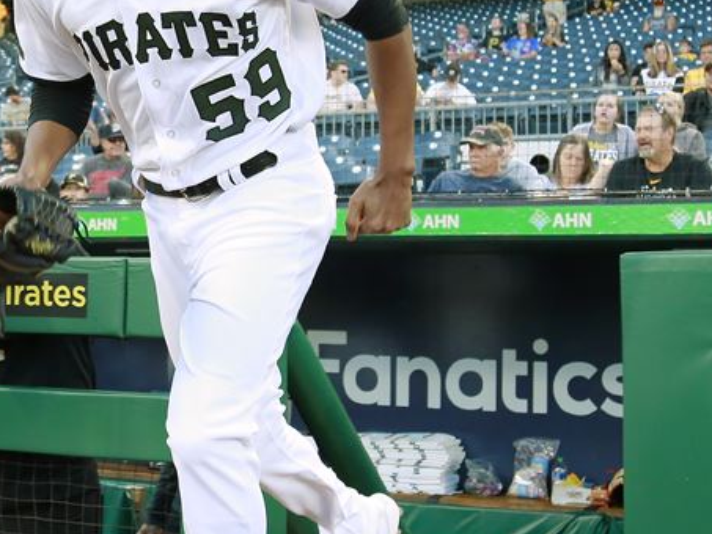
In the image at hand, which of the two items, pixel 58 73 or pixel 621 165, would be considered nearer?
pixel 58 73

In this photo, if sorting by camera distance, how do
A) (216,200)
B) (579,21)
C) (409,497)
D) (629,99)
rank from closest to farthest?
(216,200) < (409,497) < (629,99) < (579,21)

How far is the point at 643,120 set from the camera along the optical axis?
732 cm

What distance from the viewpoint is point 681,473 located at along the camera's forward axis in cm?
258

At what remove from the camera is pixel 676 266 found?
8.62ft

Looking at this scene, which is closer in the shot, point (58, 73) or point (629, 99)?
point (58, 73)

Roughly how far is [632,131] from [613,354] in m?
1.91

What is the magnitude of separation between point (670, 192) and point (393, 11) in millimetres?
4853

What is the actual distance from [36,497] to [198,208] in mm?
1282

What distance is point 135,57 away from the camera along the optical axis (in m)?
2.38

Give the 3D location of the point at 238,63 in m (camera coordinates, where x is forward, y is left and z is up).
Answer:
(2.37, 0.21, 0.36)

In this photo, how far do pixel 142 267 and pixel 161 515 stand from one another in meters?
0.67

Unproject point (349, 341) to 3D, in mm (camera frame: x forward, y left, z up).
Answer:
(7861, 43, -422)

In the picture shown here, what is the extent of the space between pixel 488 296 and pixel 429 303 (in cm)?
33

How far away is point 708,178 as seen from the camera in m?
7.28

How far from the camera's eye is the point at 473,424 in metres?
7.46

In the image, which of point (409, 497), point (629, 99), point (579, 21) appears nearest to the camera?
point (409, 497)

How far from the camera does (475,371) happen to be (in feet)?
24.6

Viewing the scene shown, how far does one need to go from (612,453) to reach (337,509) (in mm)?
4623

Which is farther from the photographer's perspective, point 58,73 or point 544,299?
point 544,299

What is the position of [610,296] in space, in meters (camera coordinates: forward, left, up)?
(7.41, -1.33, -0.15)

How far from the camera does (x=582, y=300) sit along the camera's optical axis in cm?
738

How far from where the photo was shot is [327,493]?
8.66 feet
